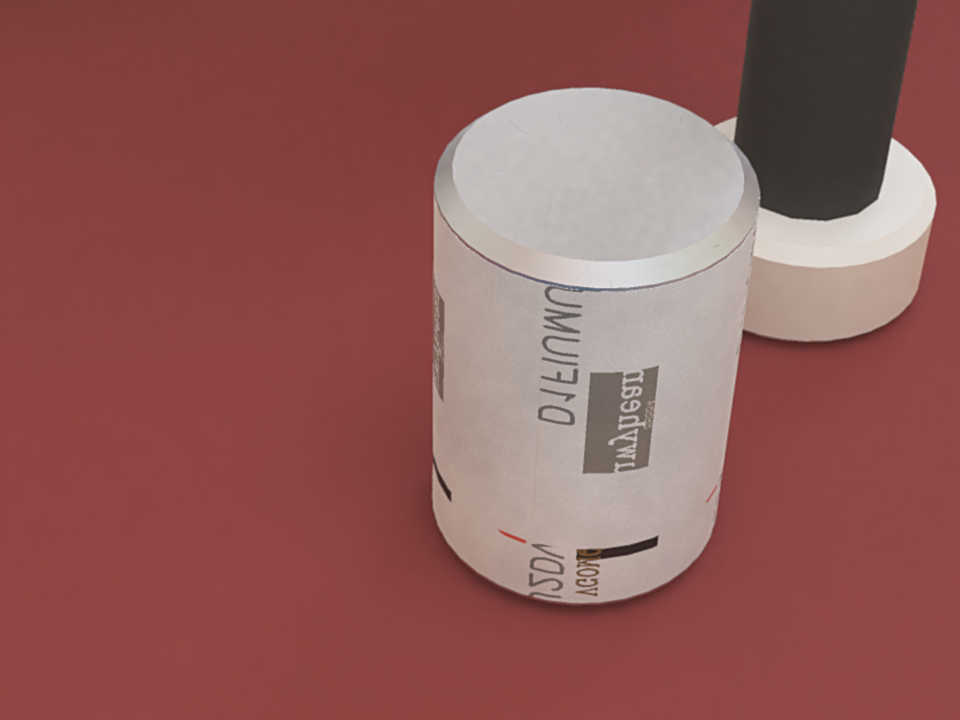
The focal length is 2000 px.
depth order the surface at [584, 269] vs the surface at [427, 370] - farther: The surface at [427, 370].
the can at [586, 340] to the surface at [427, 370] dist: 13.3 centimeters.
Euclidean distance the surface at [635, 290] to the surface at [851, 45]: 13.4 centimeters.
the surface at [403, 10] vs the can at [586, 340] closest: The can at [586, 340].
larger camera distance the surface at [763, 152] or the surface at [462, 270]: The surface at [763, 152].
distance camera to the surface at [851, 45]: 52.4 centimeters.
